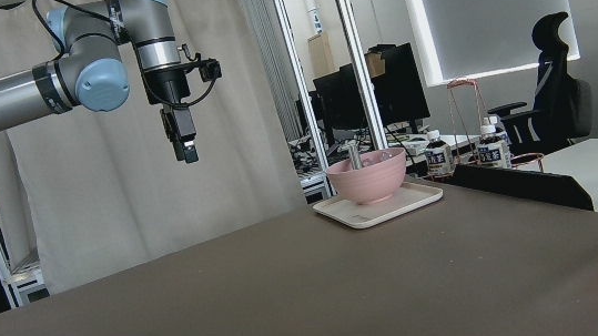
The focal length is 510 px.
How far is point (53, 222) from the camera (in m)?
1.748
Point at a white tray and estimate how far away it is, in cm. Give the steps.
Position in the image: (409, 196)
Opposite edges: (328, 217), (441, 193)
Apparent span = √((441 − 328)² + (217 − 193)²) = 116 px
True span ≈ 25.4 cm
Distance = focal length × true span / apparent span = 510 × 25.4 / 116 = 111.7 cm
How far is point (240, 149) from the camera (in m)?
1.920
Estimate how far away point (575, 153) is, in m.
1.517
